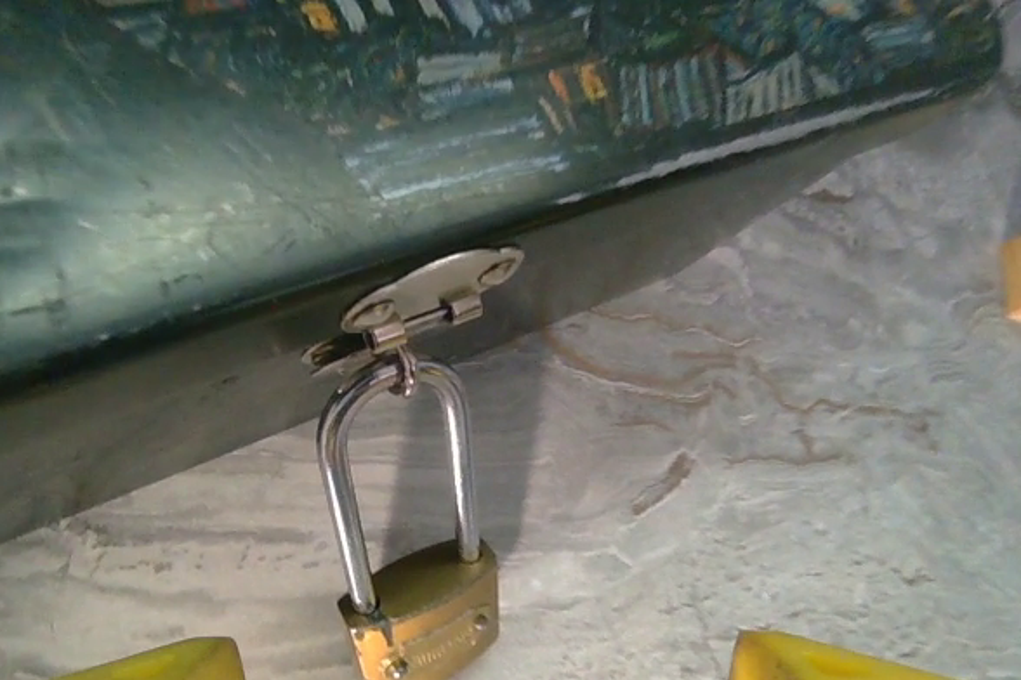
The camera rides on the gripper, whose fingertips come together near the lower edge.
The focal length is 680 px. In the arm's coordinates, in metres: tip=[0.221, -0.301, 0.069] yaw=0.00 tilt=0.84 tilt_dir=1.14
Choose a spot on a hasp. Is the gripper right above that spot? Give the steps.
Hasp: at (428, 295)
Spot straight below the gripper: (402, 657)
Offset right in the picture ≈ -0.016 m, after correcting for the viewing angle (in raw pixels, the point is right of the landing spot)
Offset up in the picture ≈ 0.043 m
Picture right, in the arm's axes = (cos(yaw), sin(yaw)) = (cos(0.00), sin(0.00)) = (1.000, 0.000)
Picture up, in the arm's axes = (-sin(yaw), cos(yaw)) = (0.000, 1.000)
Move = offset right · picture right + offset up · picture up = -0.016 · (1.000, 0.000) + 0.043 · (0.000, 1.000) = (-0.016, 0.043) m
Goal = tip + move = (0.221, -0.301) + (-0.016, 0.043) = (0.205, -0.258) m
Distance to move = √((-0.016)² + 0.043²) = 0.046 m
Lined up (within 0.02 m)? 0.046 ≥ 0.02, so no
